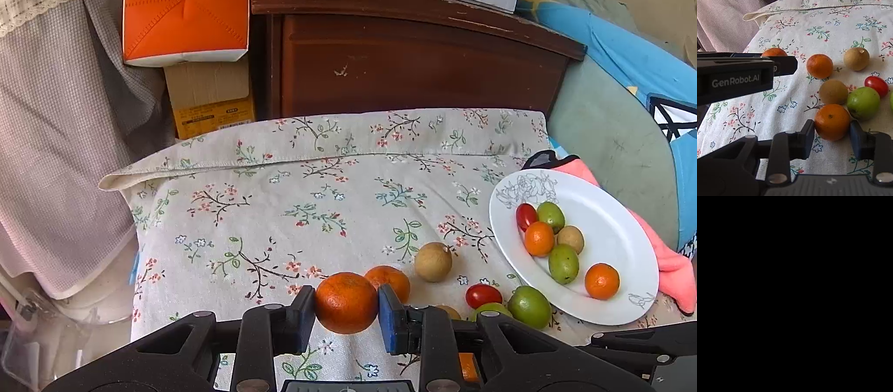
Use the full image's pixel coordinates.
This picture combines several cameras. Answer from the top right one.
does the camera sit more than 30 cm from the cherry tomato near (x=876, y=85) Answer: No
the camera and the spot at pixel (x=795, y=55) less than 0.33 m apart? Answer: Yes
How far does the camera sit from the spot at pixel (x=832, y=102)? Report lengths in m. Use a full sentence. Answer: In camera coordinates, the spot at pixel (x=832, y=102) has a depth of 0.176 m.
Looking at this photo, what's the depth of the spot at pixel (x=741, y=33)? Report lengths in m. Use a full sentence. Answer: Seen from the camera, the spot at pixel (x=741, y=33) lies at a depth of 0.558 m.
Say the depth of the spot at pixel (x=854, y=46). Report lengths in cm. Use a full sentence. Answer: Seen from the camera, the spot at pixel (x=854, y=46) lies at a depth of 23.3 cm.
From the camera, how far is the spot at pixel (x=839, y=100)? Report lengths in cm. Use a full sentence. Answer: From the viewpoint of this photo, the spot at pixel (x=839, y=100) is 17.5 cm away.
